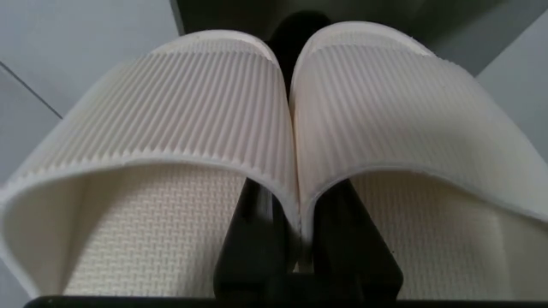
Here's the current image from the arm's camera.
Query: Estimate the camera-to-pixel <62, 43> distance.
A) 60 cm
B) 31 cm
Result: B
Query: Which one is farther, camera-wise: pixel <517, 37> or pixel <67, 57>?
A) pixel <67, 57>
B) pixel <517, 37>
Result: A
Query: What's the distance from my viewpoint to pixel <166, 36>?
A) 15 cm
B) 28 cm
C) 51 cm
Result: B
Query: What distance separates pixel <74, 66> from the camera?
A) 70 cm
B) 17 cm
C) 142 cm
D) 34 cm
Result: D
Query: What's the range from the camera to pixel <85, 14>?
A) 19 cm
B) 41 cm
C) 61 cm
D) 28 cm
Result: D
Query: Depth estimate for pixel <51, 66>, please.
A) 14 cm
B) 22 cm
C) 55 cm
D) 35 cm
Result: D
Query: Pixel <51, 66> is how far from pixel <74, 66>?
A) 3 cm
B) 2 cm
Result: A
